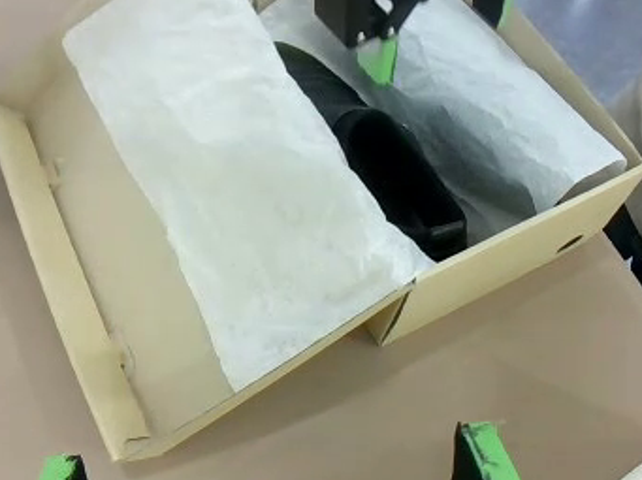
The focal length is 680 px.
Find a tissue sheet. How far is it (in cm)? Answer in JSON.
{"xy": [283, 241], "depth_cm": 42.8}
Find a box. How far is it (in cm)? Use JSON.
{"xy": [123, 307], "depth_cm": 49.7}
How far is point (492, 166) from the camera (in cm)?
49.0
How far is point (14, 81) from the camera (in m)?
0.539
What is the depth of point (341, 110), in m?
0.496
